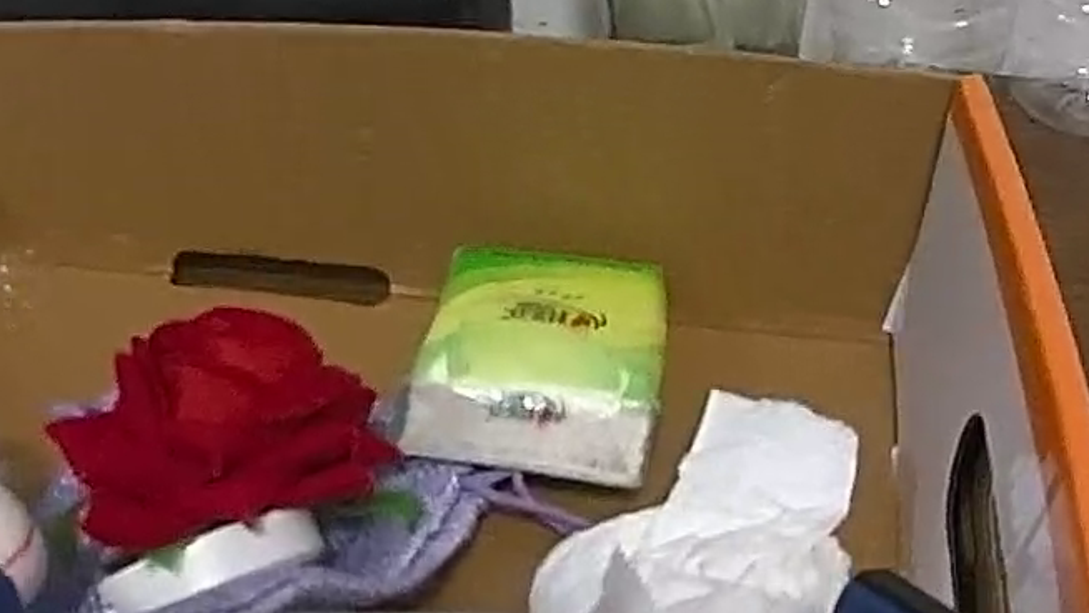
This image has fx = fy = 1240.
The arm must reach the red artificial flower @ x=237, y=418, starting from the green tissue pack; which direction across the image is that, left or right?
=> left
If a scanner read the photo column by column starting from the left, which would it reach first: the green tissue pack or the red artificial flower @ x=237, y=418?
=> the red artificial flower
